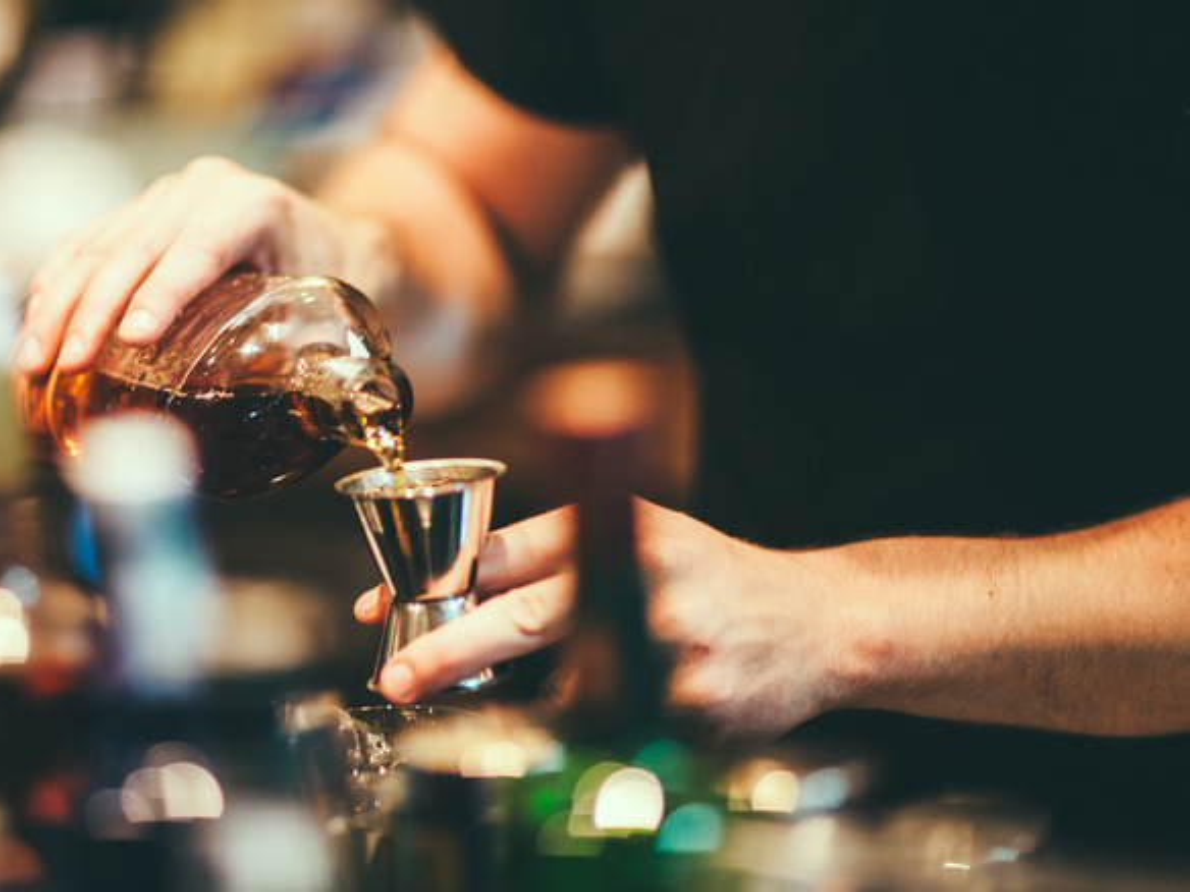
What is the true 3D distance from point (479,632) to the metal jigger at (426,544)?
32 millimeters
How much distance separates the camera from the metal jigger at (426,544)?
587 millimeters
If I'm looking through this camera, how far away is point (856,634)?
730 millimeters
